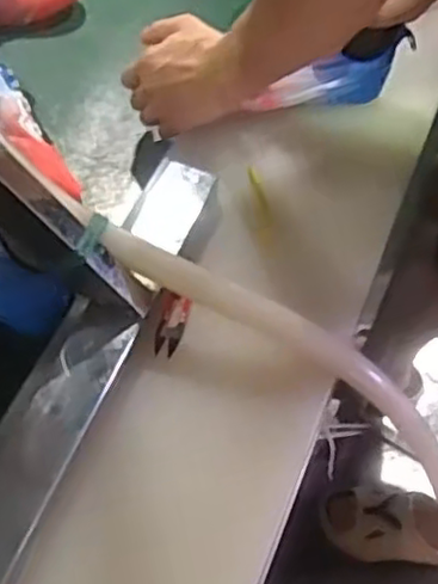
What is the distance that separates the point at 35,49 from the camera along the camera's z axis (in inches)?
38.14

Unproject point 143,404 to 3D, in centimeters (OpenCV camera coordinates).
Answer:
(-6.3, 9.4, 63.7)

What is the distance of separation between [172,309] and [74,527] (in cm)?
21.5

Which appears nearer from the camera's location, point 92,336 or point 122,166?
point 92,336

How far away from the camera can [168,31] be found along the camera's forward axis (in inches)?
31.92

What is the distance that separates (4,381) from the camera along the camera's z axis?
2.496ft

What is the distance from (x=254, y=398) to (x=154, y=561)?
0.162 meters

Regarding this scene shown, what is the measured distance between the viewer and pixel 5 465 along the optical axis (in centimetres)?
58.5

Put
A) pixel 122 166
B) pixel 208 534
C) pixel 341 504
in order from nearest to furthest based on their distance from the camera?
pixel 208 534, pixel 122 166, pixel 341 504

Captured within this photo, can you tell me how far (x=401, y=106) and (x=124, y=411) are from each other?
1.512 ft

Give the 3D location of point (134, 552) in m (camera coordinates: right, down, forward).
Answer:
(-0.064, 0.196, 0.563)

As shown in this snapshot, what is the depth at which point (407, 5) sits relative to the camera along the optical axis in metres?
0.783

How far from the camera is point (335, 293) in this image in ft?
2.368

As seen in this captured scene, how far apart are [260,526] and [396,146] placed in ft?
1.430

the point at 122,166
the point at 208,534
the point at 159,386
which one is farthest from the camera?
the point at 122,166

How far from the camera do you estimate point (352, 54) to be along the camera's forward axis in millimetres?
835

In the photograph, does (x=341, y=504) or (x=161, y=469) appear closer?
(x=161, y=469)

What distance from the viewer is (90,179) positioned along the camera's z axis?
2.796ft

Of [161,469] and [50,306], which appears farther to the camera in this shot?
[50,306]

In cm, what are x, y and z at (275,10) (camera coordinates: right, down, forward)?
(4.3, -21.5, 63.8)

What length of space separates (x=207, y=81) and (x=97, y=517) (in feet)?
1.460

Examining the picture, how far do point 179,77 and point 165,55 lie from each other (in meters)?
0.024

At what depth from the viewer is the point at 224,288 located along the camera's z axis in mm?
662
